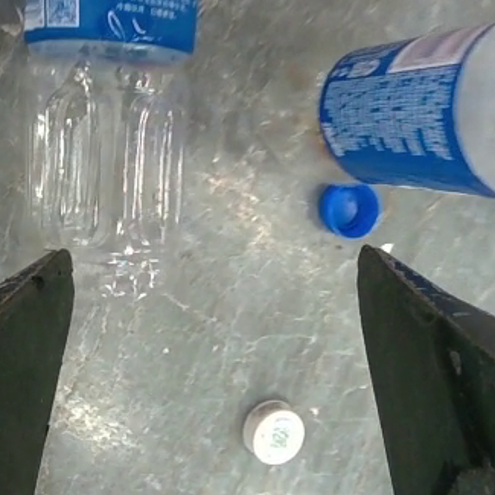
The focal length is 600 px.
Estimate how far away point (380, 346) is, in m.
0.127
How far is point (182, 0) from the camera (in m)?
0.224
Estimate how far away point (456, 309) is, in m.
0.104
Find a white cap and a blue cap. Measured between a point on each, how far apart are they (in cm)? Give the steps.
White cap: at (271, 427), depth ≈ 30.6 cm
Blue cap: at (351, 207), depth ≈ 32.0 cm
Offset across the image ≈ 12.0 cm
Depth offset = 32.0 − 30.6 = 1.4 cm
Distance = √(offset across the image² + depth offset²) = √(12.0² + 1.4²) = 12.1 cm
